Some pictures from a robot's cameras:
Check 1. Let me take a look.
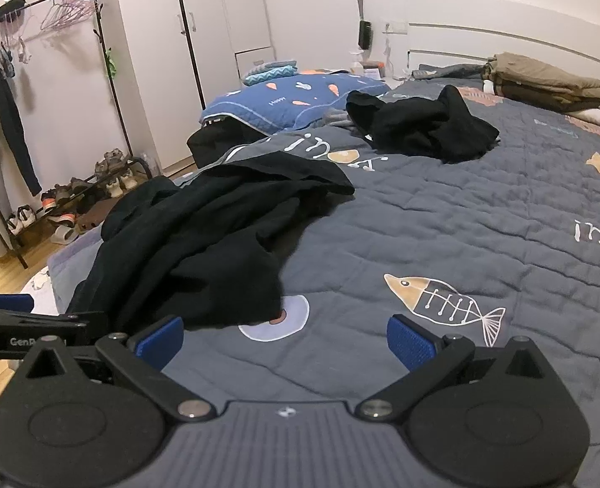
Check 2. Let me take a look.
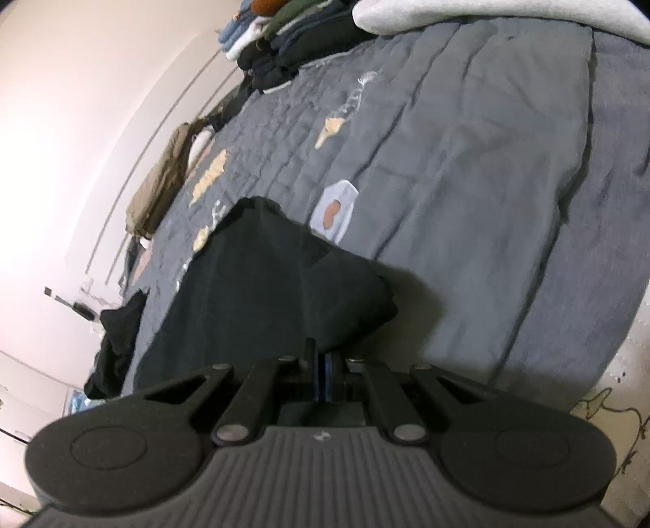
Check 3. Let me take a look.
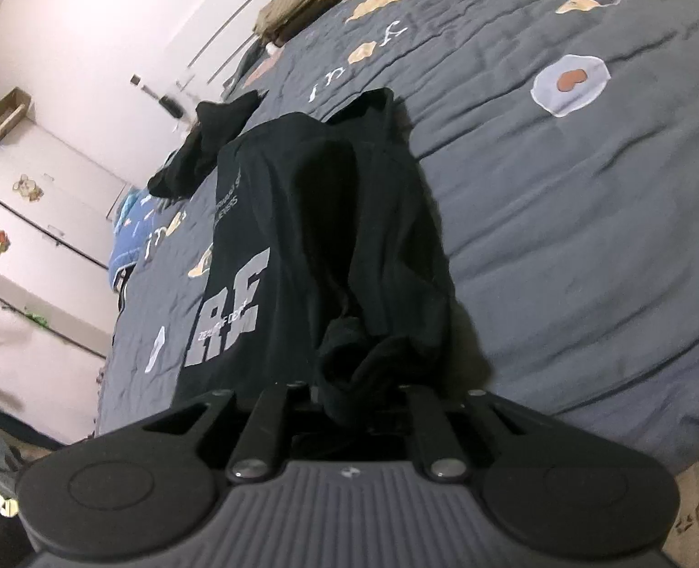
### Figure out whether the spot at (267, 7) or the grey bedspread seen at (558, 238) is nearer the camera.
grey bedspread seen at (558, 238)

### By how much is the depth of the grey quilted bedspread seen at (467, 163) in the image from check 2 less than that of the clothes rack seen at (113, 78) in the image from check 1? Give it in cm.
137.2

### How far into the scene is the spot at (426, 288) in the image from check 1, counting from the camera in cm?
31.3

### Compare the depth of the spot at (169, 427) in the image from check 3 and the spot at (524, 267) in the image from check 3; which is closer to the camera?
spot at (169, 427) in the image from check 3

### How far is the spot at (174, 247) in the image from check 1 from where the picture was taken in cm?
31.1

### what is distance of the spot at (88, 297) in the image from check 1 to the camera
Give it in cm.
27.5

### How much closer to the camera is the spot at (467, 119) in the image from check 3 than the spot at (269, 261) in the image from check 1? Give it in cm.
7.5

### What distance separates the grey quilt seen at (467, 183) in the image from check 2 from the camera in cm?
16.6

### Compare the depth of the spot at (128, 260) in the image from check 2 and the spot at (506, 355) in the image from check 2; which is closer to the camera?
spot at (506, 355) in the image from check 2

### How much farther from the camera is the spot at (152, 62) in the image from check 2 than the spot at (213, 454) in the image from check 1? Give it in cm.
123.6

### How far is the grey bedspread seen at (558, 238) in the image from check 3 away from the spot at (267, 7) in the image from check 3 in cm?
160.4

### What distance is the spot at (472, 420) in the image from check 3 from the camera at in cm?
7.6

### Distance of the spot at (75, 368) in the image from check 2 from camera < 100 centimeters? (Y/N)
N

